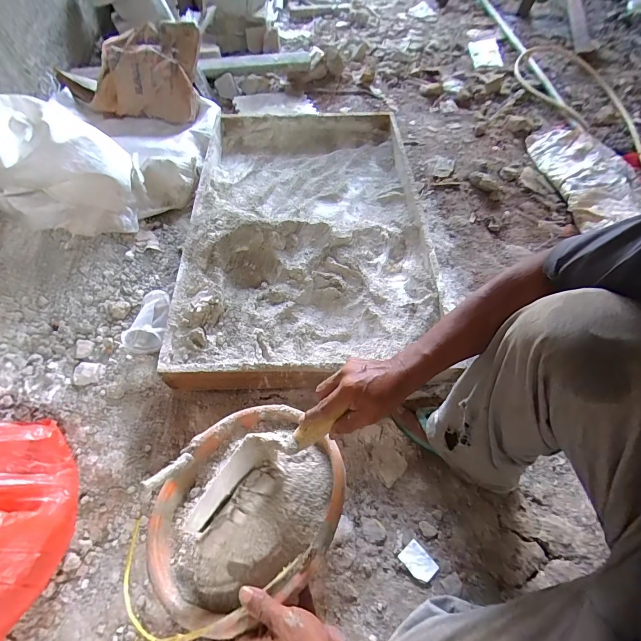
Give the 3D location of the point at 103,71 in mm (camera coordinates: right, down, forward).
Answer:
(-728, -834, 1159)

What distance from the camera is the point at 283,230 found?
91.1 centimetres

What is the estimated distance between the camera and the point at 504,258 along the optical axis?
3.311 ft

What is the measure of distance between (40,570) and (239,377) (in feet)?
1.35

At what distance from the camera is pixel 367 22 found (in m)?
2.12

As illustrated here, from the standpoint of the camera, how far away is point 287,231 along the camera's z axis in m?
0.92

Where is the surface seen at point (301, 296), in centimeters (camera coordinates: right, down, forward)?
(-4.7, -5.8, 85.3)

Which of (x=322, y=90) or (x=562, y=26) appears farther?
(x=562, y=26)

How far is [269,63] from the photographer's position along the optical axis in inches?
57.58

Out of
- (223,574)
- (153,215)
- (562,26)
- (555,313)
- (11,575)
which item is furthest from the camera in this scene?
(562,26)

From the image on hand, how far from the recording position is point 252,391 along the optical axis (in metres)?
0.78

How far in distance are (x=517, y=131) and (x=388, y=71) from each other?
2.201 ft

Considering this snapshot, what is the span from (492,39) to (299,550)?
7.378 feet

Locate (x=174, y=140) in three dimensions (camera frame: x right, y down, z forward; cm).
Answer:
(-49.5, -61.1, 117.8)

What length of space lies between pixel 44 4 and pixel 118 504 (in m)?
1.84

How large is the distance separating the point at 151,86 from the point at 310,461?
136.9 centimetres

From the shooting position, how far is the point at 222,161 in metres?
1.20

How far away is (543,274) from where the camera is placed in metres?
0.40

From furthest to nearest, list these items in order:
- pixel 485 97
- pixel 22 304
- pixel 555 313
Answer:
pixel 485 97 → pixel 22 304 → pixel 555 313

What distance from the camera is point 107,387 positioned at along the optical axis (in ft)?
2.46

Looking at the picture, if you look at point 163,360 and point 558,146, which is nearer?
point 163,360

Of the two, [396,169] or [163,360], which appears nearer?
[163,360]

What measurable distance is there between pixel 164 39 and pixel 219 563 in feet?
5.25
